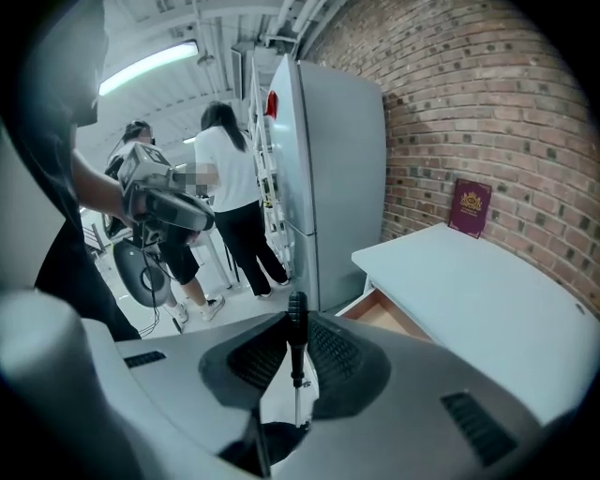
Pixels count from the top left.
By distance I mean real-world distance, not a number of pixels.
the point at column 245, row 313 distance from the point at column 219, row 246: 1387 millimeters
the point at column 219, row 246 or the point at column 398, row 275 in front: The point at column 398, row 275
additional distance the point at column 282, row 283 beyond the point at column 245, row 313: 278 millimeters
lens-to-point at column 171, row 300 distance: 835 millimeters
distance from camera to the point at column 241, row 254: 951 millimeters
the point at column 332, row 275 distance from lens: 855 millimeters
